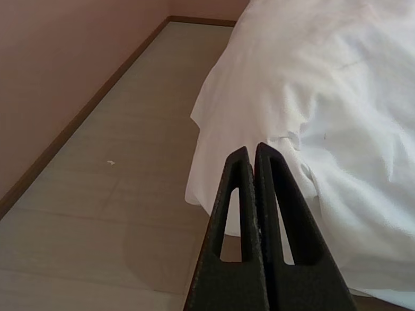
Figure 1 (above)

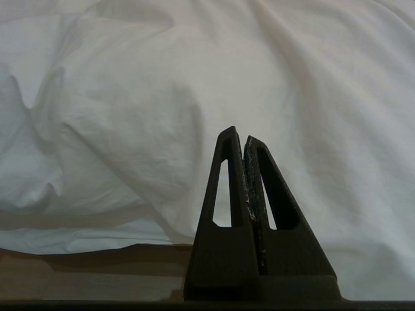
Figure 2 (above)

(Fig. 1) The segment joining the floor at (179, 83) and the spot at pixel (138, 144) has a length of 522 mm.
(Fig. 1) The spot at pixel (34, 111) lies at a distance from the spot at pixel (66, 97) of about 192 mm.
